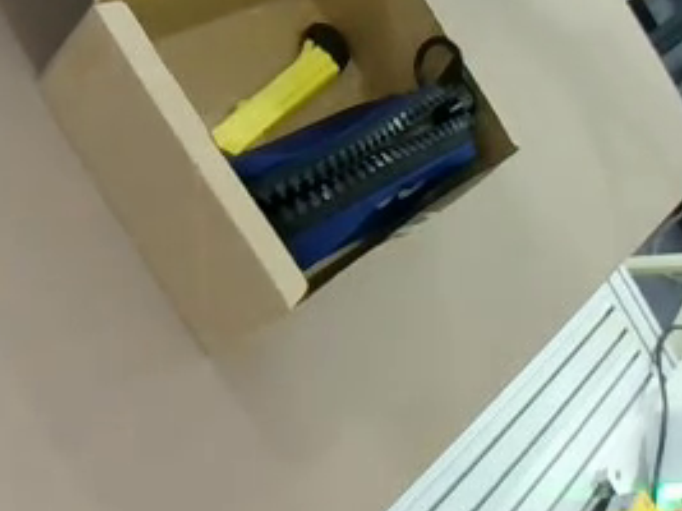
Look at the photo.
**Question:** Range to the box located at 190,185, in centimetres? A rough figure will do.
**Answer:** 46 centimetres

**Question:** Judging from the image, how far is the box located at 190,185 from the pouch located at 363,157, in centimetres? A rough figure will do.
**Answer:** 10 centimetres

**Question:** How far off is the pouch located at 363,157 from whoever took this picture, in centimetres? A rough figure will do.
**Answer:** 50 centimetres

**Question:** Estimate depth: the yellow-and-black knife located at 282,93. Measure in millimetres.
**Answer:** 592 millimetres

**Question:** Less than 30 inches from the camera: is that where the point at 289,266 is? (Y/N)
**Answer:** Y

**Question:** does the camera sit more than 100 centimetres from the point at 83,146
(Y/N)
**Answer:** N

